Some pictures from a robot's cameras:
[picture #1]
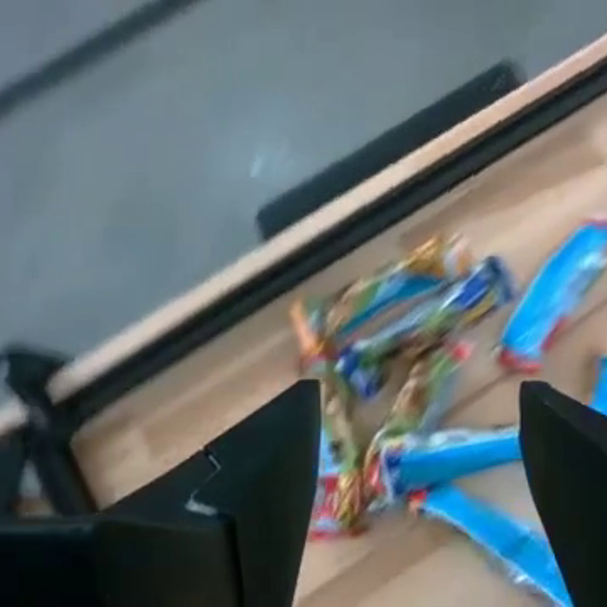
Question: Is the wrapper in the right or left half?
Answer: right

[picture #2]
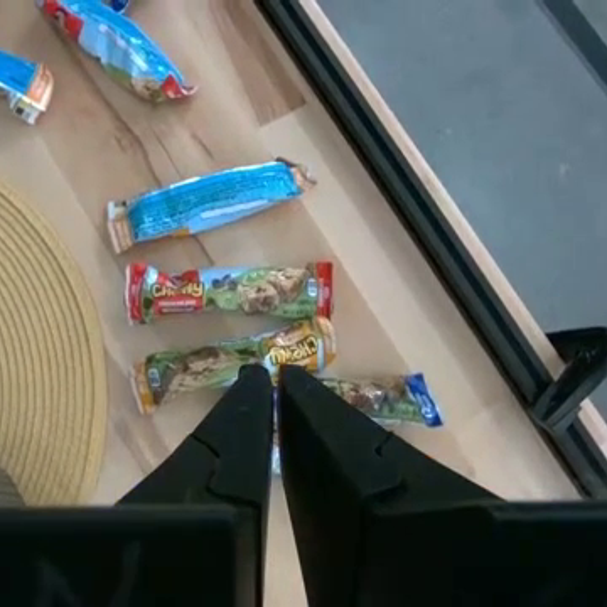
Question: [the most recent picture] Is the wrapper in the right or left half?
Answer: left

